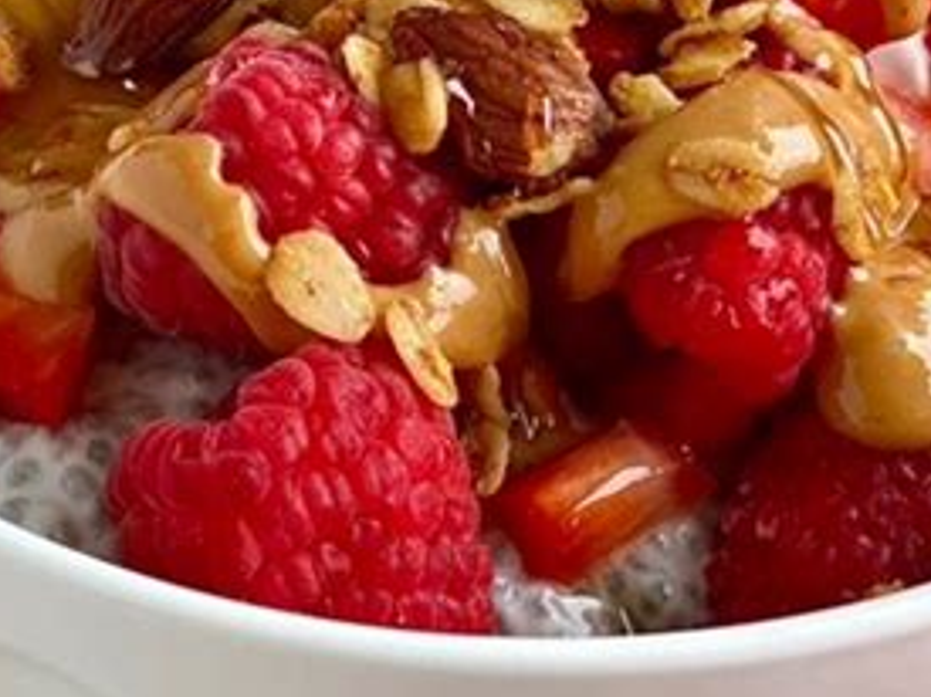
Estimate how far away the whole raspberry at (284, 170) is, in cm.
39.9
